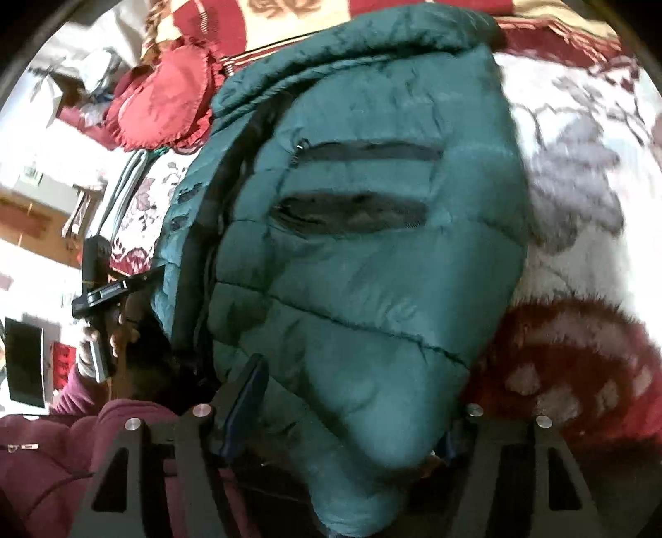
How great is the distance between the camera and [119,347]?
0.303m

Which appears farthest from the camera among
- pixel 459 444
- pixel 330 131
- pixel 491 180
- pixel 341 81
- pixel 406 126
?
pixel 341 81

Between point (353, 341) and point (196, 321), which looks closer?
point (353, 341)

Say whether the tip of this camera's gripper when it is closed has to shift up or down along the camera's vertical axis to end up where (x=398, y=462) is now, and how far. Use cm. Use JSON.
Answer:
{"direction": "down", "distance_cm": 2.3}

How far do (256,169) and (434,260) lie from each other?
175 mm

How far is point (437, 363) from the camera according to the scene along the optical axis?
0.077 metres

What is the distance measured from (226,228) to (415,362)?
183 mm

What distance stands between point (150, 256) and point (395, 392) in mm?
667

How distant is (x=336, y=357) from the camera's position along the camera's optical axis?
0.111 m

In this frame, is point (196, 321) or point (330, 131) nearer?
point (330, 131)

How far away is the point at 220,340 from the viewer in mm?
184

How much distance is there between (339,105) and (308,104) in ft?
0.167

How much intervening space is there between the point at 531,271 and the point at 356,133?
0.435 feet

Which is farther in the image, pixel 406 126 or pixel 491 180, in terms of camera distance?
pixel 406 126

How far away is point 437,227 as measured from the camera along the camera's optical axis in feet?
0.318

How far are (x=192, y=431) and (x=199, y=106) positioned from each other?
76.7cm

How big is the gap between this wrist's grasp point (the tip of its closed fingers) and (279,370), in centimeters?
3.4

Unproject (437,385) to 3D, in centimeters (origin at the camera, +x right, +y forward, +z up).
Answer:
(3.4, 7.5, -3.0)

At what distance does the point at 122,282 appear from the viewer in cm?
25.0

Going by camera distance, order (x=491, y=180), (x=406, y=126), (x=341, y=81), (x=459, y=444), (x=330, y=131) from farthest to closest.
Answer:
1. (x=341, y=81)
2. (x=330, y=131)
3. (x=406, y=126)
4. (x=491, y=180)
5. (x=459, y=444)

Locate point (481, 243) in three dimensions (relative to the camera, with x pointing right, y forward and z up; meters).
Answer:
(0.055, 0.082, 0.018)

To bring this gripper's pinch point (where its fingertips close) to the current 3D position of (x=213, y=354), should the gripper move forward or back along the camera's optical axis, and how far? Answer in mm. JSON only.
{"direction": "forward", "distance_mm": 67}

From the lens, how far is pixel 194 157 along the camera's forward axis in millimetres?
555

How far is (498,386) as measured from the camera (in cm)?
10.4

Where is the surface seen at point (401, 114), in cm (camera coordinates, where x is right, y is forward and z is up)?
(4.3, 12.7, 11.2)

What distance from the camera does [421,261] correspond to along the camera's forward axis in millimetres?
96

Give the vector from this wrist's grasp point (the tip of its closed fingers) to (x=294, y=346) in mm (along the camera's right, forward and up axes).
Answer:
(-22, 5, 8)
